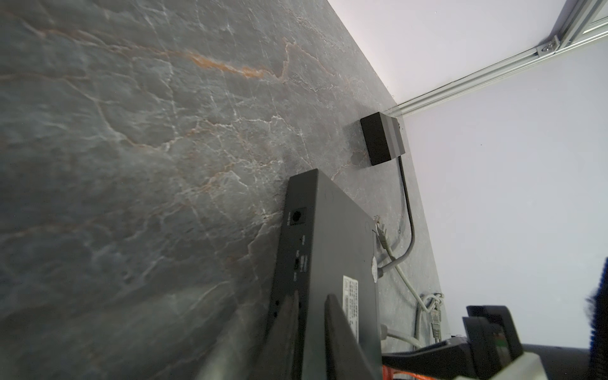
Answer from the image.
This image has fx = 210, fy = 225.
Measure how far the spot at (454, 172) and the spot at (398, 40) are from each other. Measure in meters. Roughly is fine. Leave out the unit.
0.43
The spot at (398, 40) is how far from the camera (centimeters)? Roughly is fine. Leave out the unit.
45
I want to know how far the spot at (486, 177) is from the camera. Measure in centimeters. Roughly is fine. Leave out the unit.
64
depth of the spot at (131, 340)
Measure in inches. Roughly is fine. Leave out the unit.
3
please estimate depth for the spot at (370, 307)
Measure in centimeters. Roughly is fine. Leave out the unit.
15
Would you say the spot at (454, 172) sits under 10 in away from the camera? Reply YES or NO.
NO
